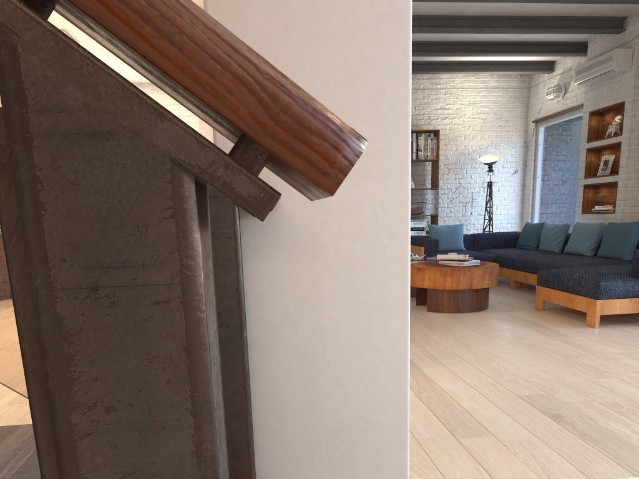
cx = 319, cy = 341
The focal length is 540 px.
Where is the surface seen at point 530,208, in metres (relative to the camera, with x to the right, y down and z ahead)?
(3.41, -2.14, 8.79)

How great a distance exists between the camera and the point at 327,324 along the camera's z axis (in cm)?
132

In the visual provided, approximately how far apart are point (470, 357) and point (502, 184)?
610cm

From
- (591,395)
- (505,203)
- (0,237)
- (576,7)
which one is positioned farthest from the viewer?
(505,203)

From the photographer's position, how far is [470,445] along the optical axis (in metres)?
2.36

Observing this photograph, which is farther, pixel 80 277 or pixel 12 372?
pixel 12 372

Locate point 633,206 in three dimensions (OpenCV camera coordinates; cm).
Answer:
(366, -156, 633)

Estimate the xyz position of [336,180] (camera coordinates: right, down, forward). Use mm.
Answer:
(9, -82, 277)

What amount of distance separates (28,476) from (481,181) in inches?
367

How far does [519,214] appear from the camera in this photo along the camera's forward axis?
9026 mm

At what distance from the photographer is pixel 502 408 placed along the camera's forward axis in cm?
278

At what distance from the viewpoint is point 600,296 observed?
4468mm

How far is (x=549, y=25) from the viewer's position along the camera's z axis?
19.8 ft

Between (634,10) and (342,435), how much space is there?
6808 millimetres

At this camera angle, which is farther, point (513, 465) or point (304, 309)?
point (513, 465)

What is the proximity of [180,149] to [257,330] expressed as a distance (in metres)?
1.03

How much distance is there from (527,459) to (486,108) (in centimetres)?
782

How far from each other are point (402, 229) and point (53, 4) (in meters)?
1.05

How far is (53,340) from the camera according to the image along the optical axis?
0.29 metres

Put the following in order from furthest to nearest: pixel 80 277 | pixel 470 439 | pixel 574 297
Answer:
1. pixel 574 297
2. pixel 470 439
3. pixel 80 277

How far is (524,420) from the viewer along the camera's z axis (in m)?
2.63

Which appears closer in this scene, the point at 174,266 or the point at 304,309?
the point at 174,266

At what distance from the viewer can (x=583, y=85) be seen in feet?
22.1
